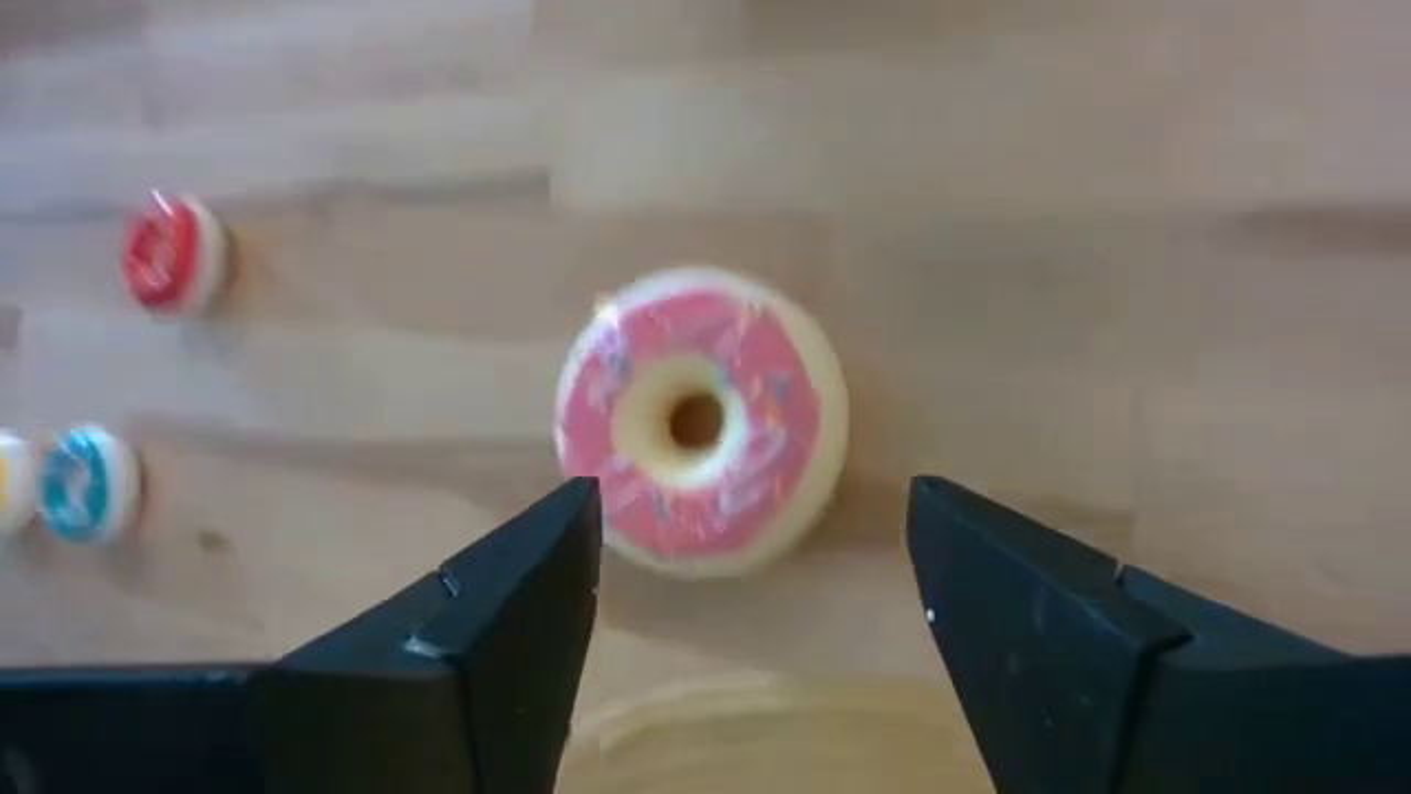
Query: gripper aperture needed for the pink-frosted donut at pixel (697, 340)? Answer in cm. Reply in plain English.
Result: The physical width of the pink-frosted donut at pixel (697, 340) comes out to 8.5 centimetres.
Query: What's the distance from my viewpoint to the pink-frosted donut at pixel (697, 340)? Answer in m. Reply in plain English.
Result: From the lens, the pink-frosted donut at pixel (697, 340) is about 0.202 metres away.
